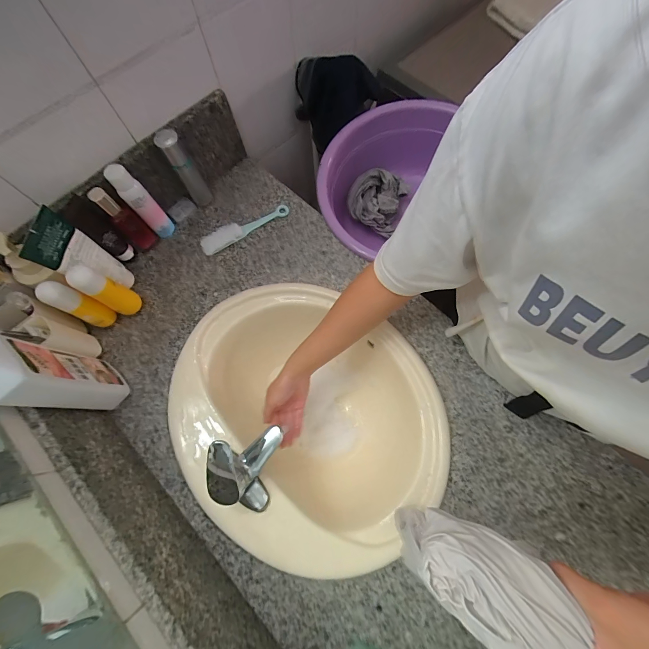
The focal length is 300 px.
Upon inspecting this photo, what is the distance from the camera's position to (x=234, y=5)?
53.1cm

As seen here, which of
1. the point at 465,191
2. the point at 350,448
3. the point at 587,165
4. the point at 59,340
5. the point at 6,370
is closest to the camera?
the point at 587,165

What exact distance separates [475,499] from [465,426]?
0.385 feet

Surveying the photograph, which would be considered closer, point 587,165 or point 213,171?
point 587,165

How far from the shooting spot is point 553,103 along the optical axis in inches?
7.08

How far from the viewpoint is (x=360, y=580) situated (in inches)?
18.87

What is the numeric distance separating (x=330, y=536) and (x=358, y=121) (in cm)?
85.8

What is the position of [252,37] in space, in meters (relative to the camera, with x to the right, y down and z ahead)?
(-0.153, -0.608, 0.637)

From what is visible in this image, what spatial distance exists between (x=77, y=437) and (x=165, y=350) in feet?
0.655

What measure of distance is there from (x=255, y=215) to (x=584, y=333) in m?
0.637

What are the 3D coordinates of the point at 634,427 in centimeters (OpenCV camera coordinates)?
(27.1, 9.0, 26.3)

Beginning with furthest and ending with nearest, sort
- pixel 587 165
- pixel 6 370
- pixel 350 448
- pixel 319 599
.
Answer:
pixel 350 448, pixel 319 599, pixel 6 370, pixel 587 165

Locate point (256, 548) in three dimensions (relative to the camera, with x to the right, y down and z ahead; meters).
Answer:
(-0.108, 0.358, 0.479)

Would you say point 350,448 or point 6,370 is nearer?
point 6,370

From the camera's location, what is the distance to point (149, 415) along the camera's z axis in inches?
22.27

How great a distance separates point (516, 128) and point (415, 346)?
0.422m

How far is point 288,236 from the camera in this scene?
0.671 metres

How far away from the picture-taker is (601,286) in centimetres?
21.1

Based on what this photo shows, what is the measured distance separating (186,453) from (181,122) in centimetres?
61.9

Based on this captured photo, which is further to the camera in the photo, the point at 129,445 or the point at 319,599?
the point at 129,445

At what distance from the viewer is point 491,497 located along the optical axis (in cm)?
50.5

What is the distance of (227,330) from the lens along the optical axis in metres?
0.606

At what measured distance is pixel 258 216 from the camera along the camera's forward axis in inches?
27.27
